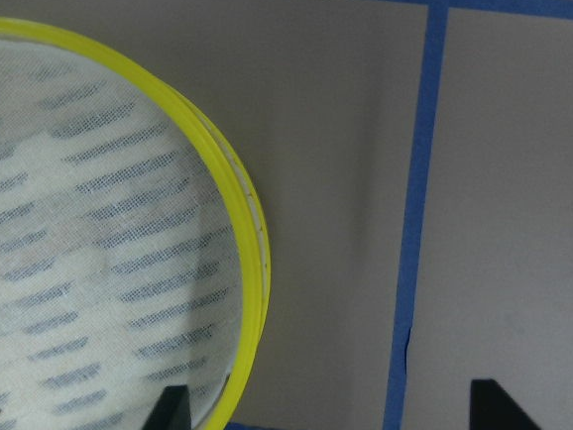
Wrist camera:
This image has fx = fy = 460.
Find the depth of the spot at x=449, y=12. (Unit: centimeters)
roughly 22.5 centimeters
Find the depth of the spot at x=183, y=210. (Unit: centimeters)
roughly 21.5 centimeters
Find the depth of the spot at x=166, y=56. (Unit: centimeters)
roughly 23.5 centimeters
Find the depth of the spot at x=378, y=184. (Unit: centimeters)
roughly 23.4 centimeters
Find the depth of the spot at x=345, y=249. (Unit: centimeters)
roughly 23.7 centimeters
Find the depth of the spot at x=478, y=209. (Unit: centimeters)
roughly 23.2 centimeters
